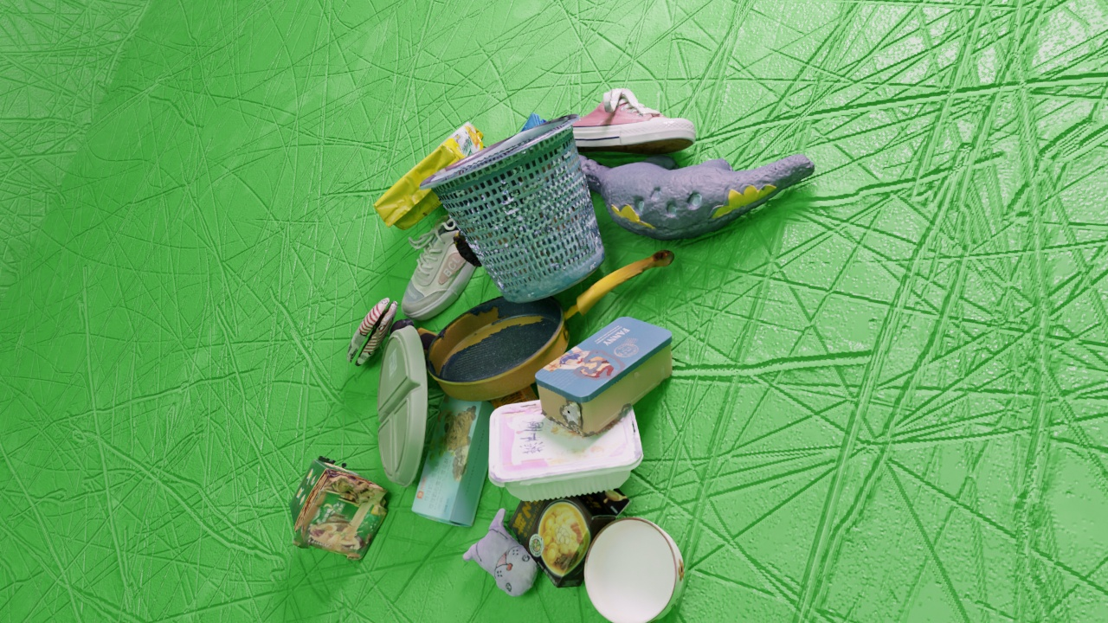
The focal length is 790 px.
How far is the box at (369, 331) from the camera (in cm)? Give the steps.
Opposite edges: (390, 300), (351, 362)
True span ≈ 11.8 cm
Span in the image = sqrt((390 - 351)^2 + (362 - 300)^2) = 73 px
Distance from the camera = focal length * true span / span in the image = 790 * 11.8 / 73 = 127.7 cm
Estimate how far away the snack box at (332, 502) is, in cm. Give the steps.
Opposite edges: (295, 492), (376, 534)
True span ≈ 13.5 cm
Span in the image = sqrt((376 - 295)^2 + (534 - 492)^2) = 91 px
Distance from the camera = focal length * true span / span in the image = 790 * 13.5 / 91 = 117.2 cm
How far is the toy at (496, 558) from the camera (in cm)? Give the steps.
Opposite edges: (476, 542), (531, 587)
True span ≈ 9.0 cm
Span in the image = sqrt((531 - 476)^2 + (587 - 542)^2) = 71 px
Distance from the camera = focal length * true span / span in the image = 790 * 9.0 / 71 = 100.1 cm
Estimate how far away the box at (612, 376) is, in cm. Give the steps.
Opposite edges: (546, 416), (671, 333)
True span ≈ 17.9 cm
Span in the image = sqrt((671 - 546)^2 + (416 - 333)^2) = 150 px
Distance from the camera = focal length * true span / span in the image = 790 * 17.9 / 150 = 94.3 cm
